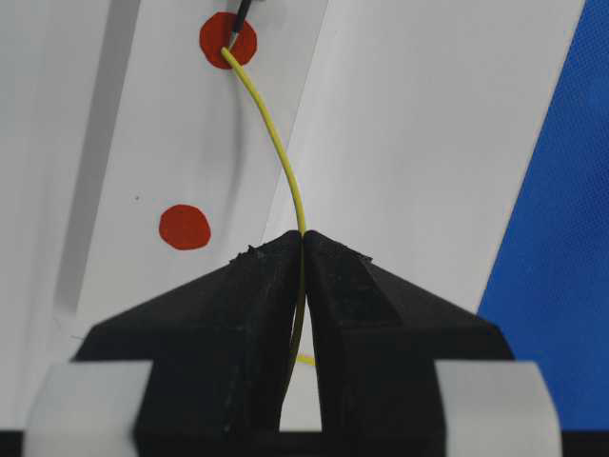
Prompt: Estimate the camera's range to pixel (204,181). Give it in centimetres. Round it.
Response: 20cm.

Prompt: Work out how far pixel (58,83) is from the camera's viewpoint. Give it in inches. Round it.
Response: 8in.

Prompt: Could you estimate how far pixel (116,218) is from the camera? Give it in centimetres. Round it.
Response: 20cm.

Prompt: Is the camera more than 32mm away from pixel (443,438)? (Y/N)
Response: Y.

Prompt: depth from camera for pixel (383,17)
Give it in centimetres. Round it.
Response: 21cm.

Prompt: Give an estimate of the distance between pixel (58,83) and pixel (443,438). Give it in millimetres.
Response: 189mm.

